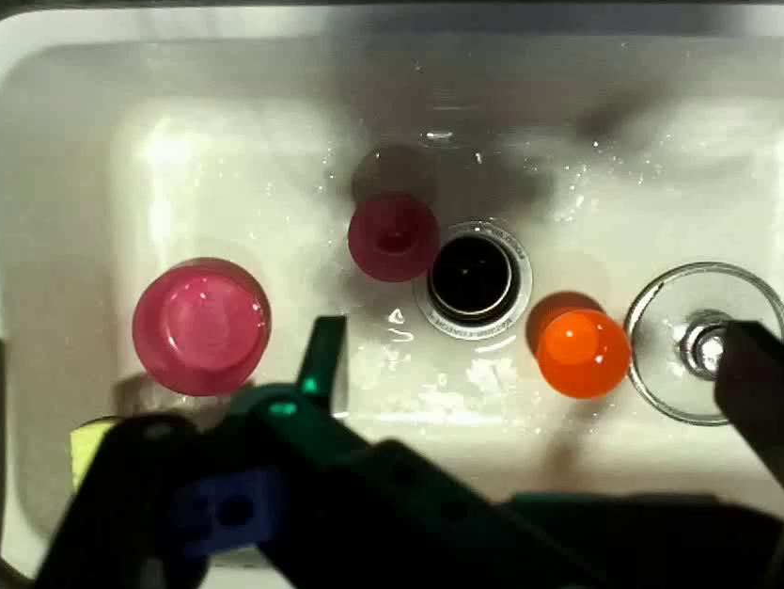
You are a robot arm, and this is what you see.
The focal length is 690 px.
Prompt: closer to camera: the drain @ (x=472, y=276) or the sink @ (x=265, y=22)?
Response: The sink, by the look of it.

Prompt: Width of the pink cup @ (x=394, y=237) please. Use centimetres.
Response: Somewhere near 7.5 centimetres.

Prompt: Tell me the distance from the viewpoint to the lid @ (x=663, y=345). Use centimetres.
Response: Somewhere near 64.0 centimetres.

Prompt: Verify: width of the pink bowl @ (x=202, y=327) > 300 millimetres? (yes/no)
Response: no

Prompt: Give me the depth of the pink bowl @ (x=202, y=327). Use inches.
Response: The pink bowl @ (x=202, y=327) sits about 26.1 inches away.

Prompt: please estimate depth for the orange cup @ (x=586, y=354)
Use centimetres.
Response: 56.8 centimetres or so.

